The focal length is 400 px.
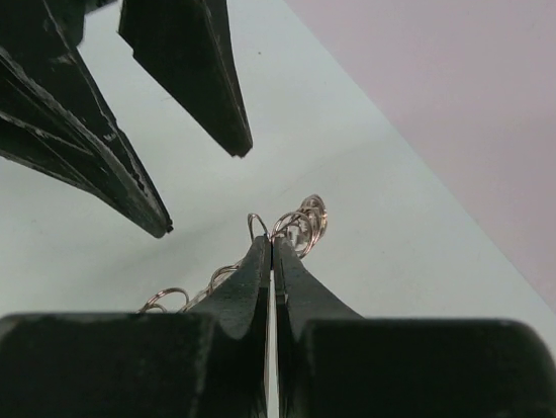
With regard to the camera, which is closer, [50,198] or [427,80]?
[50,198]

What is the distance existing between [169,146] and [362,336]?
0.508 m

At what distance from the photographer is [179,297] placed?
1.354ft

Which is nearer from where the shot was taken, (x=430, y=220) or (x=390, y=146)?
(x=430, y=220)

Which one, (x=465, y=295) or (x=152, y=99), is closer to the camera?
(x=152, y=99)

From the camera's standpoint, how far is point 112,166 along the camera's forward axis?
0.134 metres

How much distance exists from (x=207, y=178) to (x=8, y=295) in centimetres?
24.8

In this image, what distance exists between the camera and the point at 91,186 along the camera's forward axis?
0.147m

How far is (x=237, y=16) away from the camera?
726 mm

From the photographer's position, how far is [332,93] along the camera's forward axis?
724 millimetres

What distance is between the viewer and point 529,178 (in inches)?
24.18

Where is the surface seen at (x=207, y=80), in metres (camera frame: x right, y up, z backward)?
(-0.028, 0.052, -0.159)

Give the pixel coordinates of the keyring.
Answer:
(303, 220)

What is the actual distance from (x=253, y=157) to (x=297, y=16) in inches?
16.76

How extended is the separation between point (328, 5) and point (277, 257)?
0.764 metres

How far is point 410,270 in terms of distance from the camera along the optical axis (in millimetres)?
570

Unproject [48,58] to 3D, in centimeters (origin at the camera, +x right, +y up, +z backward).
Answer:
(-6.5, 4.2, -10.9)

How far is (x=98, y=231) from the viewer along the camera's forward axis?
0.413 m
